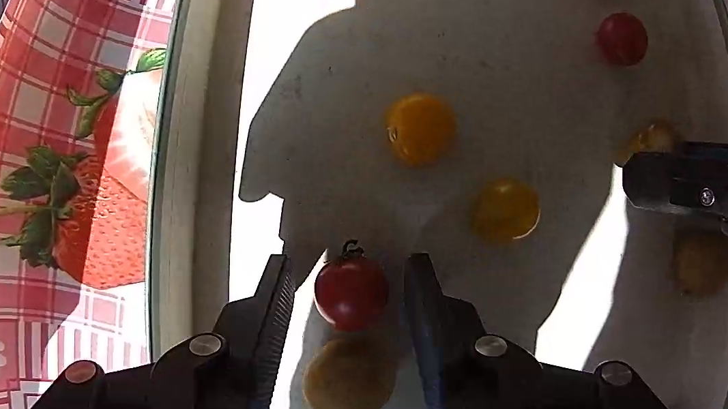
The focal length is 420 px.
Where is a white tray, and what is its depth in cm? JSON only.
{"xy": [202, 75], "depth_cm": 13.4}
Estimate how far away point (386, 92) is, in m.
0.14
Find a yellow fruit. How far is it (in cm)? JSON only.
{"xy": [346, 382], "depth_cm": 10.4}
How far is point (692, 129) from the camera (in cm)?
14.0
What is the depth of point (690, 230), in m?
0.13
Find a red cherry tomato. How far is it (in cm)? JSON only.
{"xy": [351, 293], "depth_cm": 11.2}
